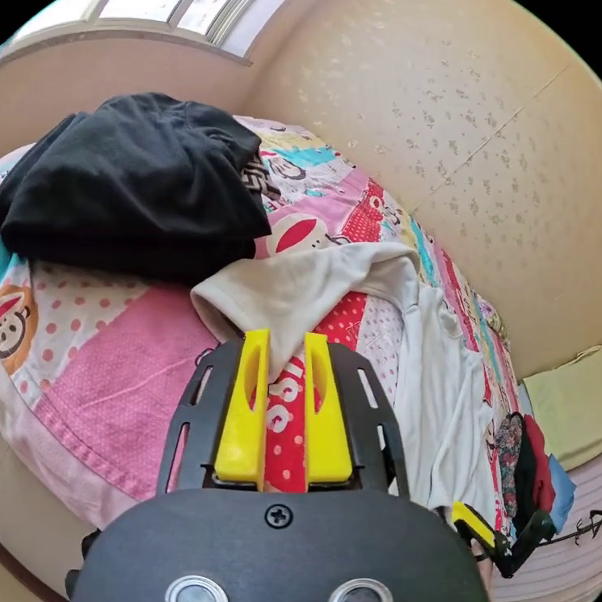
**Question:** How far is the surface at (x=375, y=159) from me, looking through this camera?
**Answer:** 1280 millimeters.

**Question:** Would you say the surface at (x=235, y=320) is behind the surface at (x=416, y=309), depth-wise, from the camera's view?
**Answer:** No.

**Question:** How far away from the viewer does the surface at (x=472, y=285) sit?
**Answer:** 1465 millimeters.

